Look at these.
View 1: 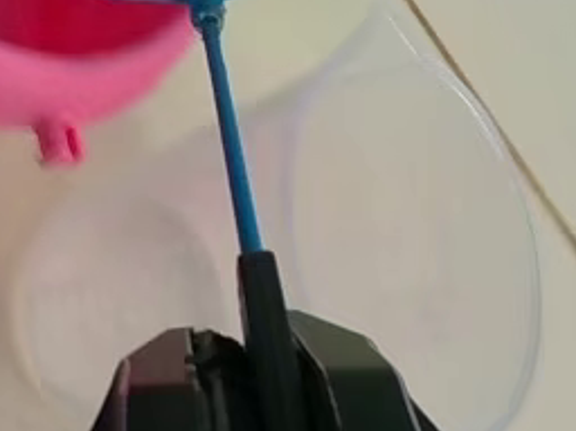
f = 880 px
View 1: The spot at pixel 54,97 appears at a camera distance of 17.1 centimetres.
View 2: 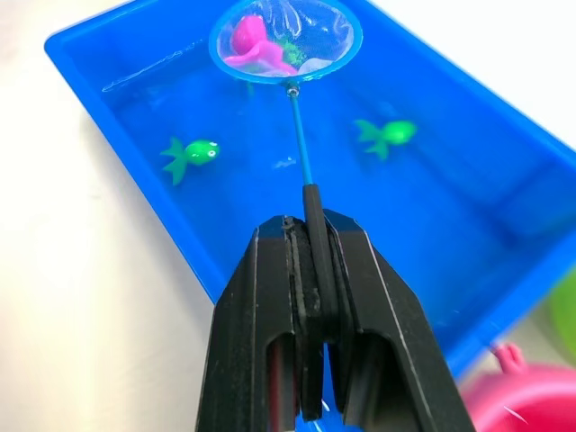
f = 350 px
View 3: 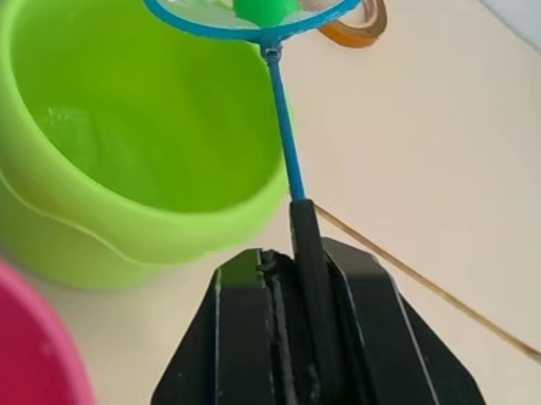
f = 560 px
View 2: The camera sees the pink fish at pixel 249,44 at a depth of 18.0 centimetres.
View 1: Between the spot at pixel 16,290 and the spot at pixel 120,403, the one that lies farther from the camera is the spot at pixel 16,290.
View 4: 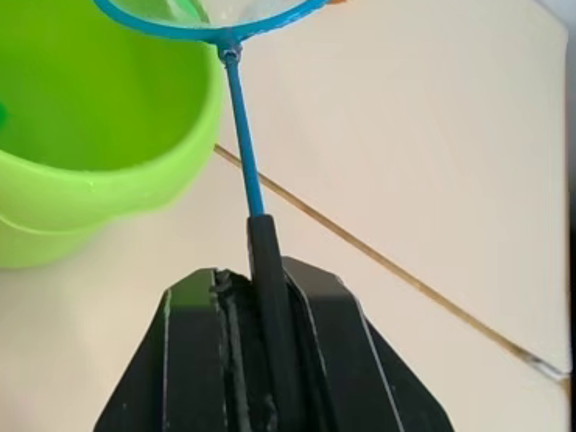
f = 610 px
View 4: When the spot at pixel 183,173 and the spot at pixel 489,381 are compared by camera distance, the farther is the spot at pixel 489,381.
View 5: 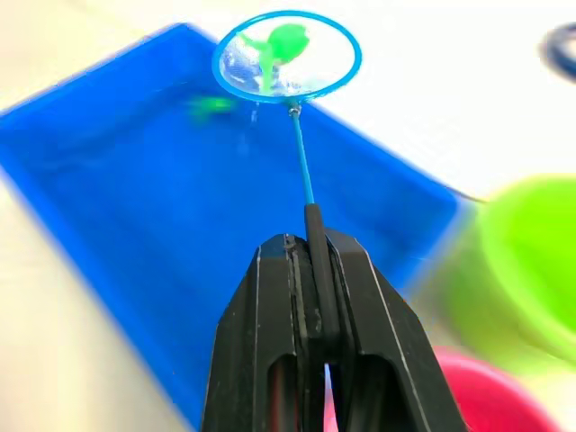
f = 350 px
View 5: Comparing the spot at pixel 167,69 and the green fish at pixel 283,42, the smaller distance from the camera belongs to the green fish at pixel 283,42.
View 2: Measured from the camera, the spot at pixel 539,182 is 18.4 centimetres away.
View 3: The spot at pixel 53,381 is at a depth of 16.0 centimetres.
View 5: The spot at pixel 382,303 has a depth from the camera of 6.2 centimetres.
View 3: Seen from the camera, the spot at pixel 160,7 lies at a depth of 17.3 centimetres.
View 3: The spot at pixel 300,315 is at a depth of 7.2 centimetres.
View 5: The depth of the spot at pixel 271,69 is 17.6 centimetres.
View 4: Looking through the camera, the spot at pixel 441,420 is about 6.4 centimetres away.
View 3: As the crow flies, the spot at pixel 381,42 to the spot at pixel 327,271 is 43.1 centimetres.
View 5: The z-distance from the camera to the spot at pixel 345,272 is 6.7 centimetres.
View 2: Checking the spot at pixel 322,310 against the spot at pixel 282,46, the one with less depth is the spot at pixel 322,310.
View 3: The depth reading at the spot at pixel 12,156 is 16.7 centimetres.
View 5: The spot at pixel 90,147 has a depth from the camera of 31.3 centimetres.
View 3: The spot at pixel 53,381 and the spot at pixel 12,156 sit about 6.9 centimetres from each other.
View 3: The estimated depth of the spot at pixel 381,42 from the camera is 47.6 centimetres.
